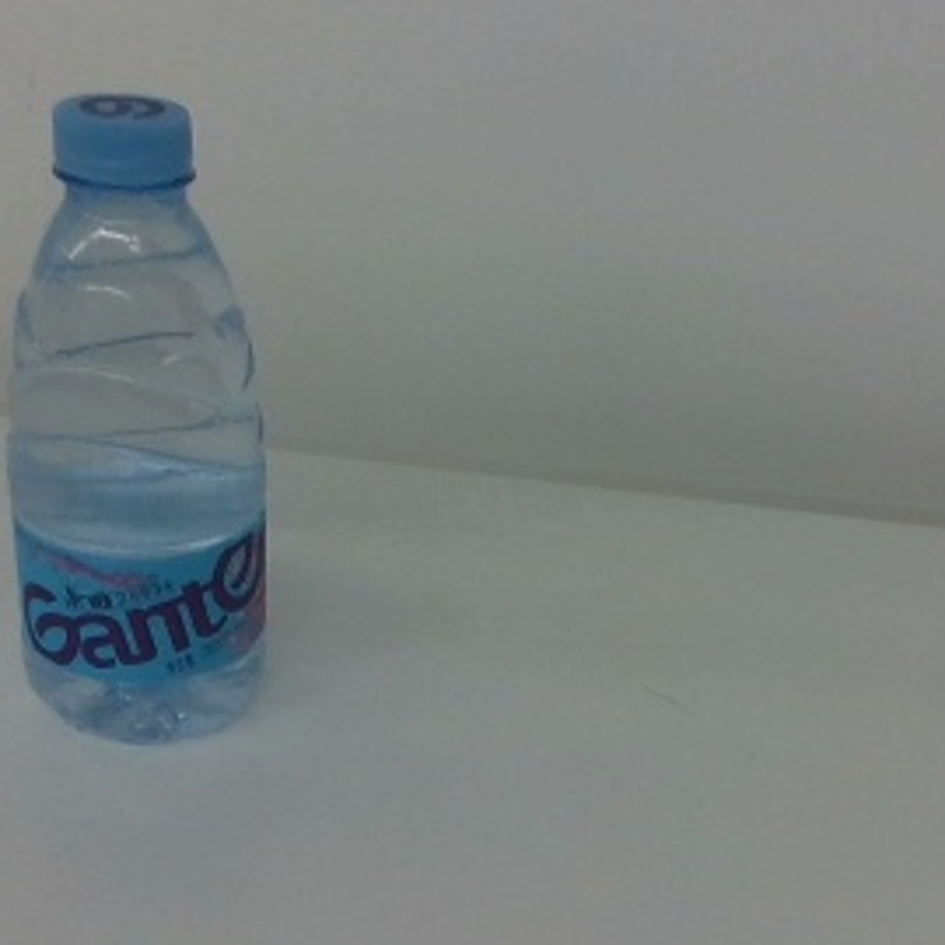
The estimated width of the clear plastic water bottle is 6.1 centimeters.
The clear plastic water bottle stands 16.4 centimeters high.
